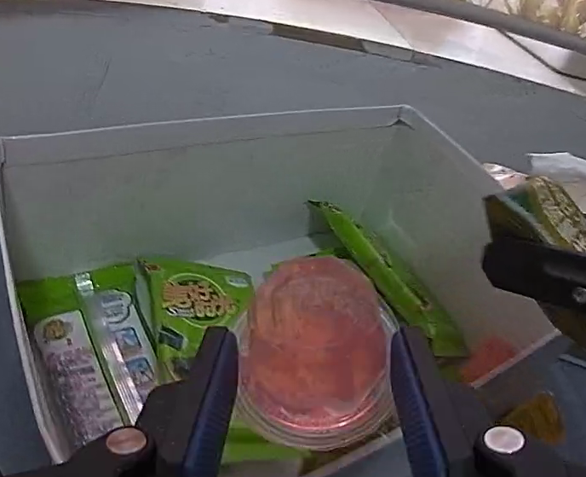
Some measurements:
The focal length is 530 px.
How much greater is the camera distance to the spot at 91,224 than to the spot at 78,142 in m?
0.040 metres.
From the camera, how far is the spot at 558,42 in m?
0.507 metres.
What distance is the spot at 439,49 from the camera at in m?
0.496 metres.
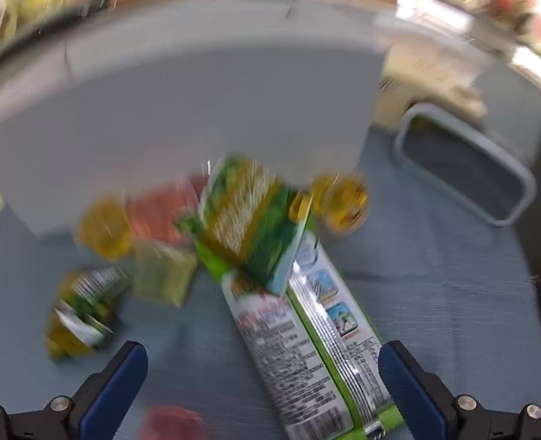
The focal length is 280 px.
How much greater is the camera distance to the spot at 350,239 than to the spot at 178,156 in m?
0.026 metres.
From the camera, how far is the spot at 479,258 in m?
0.189 metres.
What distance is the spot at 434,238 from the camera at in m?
0.199 metres.
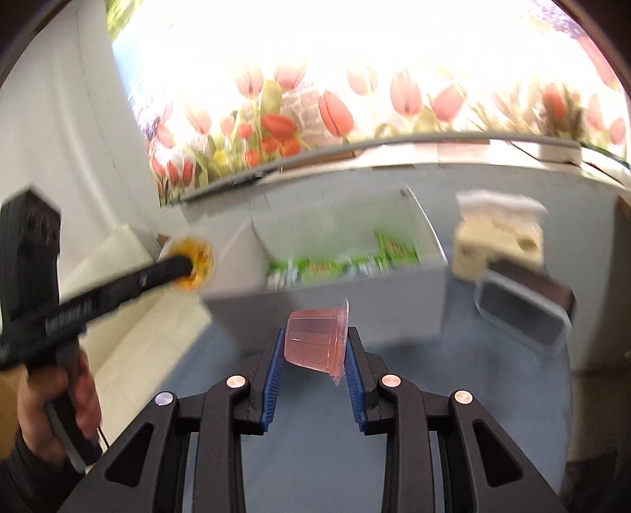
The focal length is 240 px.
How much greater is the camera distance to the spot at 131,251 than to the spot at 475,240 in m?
0.744 metres.
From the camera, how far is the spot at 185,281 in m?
0.161 metres.
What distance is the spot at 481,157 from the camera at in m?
0.361 metres.
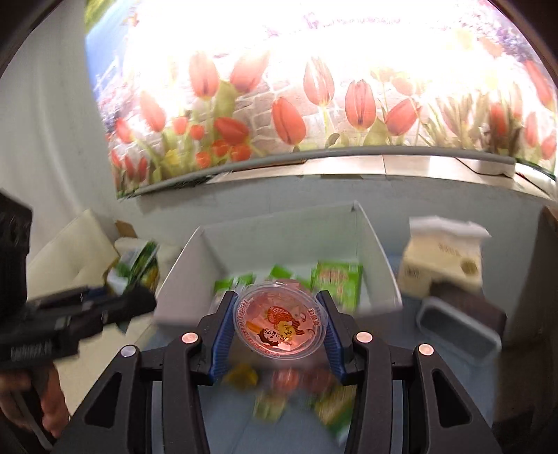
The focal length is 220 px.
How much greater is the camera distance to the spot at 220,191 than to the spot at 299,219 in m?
0.225 metres.
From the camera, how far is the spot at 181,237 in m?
0.804 metres.
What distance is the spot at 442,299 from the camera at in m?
0.200 metres.
